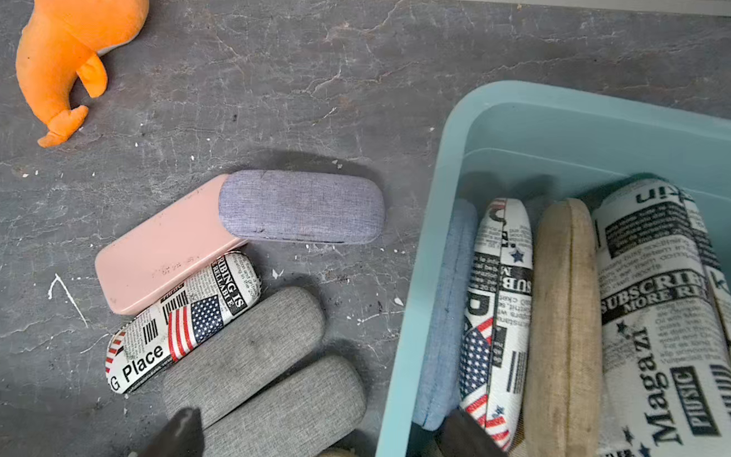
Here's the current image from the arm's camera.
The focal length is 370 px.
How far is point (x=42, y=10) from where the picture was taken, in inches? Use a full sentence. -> Measured from the camera, point (x=42, y=10) is 14.3 inches away.
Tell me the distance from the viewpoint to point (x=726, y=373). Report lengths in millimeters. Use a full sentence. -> The distance from the camera to point (x=726, y=373) is 187 millimeters.
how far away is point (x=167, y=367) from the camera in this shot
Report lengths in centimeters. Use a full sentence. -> The estimated depth of point (x=167, y=367) from the camera is 32.9 centimeters.
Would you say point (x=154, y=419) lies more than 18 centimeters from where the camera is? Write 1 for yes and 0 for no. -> 1
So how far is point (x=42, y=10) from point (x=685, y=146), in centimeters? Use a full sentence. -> The vector from point (x=42, y=10) to point (x=685, y=146) has a length of 57.5 centimeters.
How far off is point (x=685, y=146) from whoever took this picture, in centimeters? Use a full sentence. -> The camera is separated from point (x=685, y=146) by 23.1 centimeters.
